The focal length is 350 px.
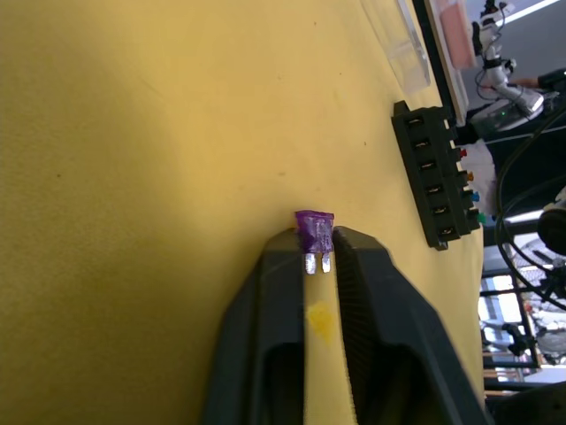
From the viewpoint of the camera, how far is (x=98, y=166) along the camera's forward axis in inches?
2.46

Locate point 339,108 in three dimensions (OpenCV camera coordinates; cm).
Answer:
(2.6, -4.7, 15.8)

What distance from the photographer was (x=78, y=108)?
0.061 m

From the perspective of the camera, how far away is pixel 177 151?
77 mm

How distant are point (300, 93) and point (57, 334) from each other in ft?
0.351

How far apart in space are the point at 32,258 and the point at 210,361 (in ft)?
0.124

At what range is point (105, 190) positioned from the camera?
0.063 meters

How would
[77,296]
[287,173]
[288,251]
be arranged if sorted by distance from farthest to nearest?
[287,173] → [288,251] → [77,296]

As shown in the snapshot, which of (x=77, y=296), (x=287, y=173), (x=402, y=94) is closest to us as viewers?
(x=77, y=296)

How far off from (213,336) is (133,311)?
18mm

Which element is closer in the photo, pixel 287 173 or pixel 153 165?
pixel 153 165

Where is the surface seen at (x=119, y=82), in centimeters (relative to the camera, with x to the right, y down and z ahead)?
(-3.2, -2.6, 6.9)

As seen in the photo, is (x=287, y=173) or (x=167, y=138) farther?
(x=287, y=173)

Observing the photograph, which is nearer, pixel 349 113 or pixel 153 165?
pixel 153 165

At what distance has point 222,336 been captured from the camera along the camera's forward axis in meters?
0.066

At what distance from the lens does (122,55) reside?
7.0 cm

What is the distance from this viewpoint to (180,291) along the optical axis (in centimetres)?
7.0

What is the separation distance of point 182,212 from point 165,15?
0.157 ft

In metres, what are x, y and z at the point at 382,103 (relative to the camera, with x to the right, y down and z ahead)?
(0.067, -0.073, 0.231)

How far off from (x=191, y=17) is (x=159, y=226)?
57 millimetres

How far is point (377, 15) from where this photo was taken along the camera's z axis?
10.01 inches

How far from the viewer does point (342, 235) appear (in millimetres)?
93

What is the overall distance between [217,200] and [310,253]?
32mm
